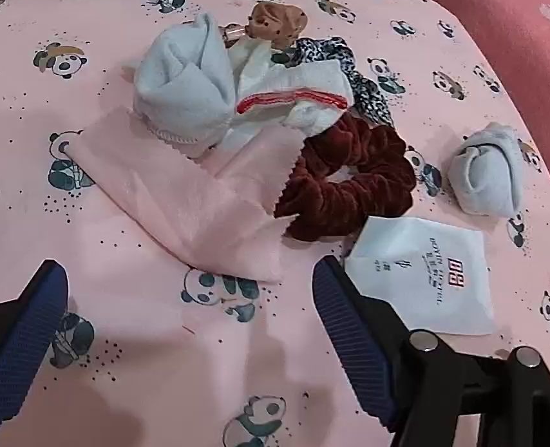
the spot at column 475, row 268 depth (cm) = 22.7
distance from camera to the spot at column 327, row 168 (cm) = 19.5
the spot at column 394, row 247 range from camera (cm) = 19.9
